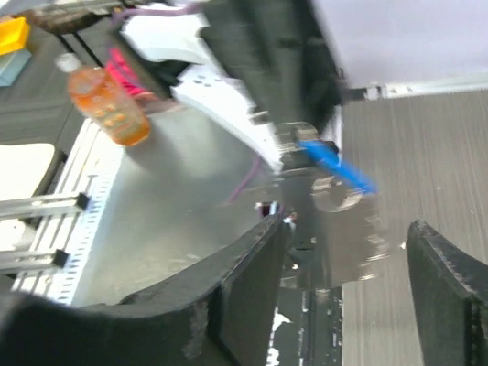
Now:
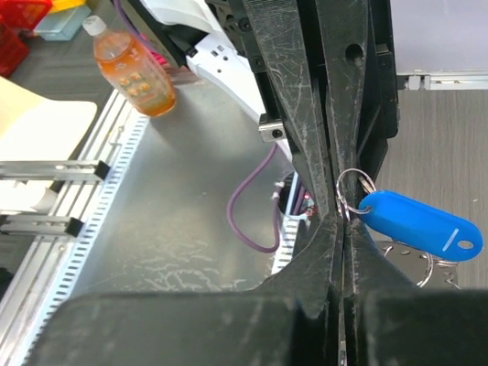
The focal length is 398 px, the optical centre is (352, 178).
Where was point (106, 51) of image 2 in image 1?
[80, 86]
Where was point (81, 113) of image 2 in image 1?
[38, 154]
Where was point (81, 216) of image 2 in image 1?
[64, 247]
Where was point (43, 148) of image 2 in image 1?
[1, 190]
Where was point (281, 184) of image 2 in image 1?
[262, 194]
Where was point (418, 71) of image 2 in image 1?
[375, 84]
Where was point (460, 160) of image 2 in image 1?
[422, 155]
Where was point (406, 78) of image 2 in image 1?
[364, 90]
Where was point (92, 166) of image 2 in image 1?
[72, 199]
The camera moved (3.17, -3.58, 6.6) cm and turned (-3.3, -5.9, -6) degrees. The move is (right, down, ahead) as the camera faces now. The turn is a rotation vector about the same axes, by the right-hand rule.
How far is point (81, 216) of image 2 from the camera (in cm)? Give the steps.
Match in image 1: (64, 247)
Lens distortion: small
Corrected for the turn = (64, 247) rotated by (3.3, 5.9, 6) degrees = (120, 194)
Parallax in x = 120 - 81 = 39 px
Pixels from centre = 120 - 352 = -232 px
Depth = (focal length * move right - pixels from centre * move ahead) / parallax = (398 * 3.17 - (-232) * 6.6) / 39 = (1261.66 - (-1531.2)) / 39 = 2792.86 / 39 = 71.6 cm
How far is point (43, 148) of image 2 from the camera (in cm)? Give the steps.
Match in image 1: (1, 190)
Lens distortion: too large to triangulate
Depth by eye ≈ 132.1 cm
